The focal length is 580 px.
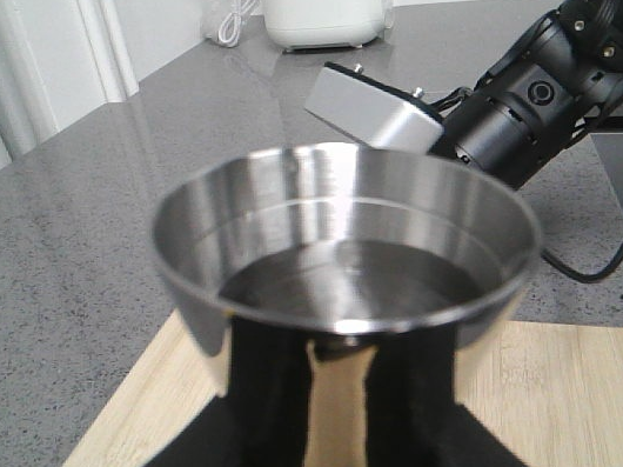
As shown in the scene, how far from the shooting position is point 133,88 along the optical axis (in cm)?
88.0

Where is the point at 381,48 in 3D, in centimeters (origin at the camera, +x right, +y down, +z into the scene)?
(11.6, -30.5, 95.1)

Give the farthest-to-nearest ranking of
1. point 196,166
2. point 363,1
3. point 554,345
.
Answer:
1. point 363,1
2. point 196,166
3. point 554,345

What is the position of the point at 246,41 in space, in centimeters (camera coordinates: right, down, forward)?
(-12.3, -36.1, 109.6)

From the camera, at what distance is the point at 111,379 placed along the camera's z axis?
1.151 feet

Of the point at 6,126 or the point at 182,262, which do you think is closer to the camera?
the point at 182,262

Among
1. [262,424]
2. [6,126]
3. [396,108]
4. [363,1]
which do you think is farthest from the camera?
[363,1]

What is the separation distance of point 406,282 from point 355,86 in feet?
0.477

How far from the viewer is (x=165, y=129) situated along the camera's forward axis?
72.3 centimetres

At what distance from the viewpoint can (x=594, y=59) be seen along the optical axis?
295 millimetres

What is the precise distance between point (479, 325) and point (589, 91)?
275mm

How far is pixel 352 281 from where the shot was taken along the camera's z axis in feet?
0.386

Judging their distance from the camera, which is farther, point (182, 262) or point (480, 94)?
point (480, 94)

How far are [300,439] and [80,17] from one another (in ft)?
2.743

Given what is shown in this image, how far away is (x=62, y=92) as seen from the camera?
769 millimetres

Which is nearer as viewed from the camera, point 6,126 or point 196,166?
point 196,166

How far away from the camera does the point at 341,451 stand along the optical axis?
0.252ft

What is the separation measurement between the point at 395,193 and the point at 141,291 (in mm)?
347

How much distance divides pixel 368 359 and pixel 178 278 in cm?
2.4

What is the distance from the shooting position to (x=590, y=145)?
0.550 m

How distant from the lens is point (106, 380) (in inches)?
13.80

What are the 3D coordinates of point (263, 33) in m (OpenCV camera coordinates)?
(-0.093, -0.392, 1.139)

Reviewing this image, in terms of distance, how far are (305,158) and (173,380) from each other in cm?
23.7
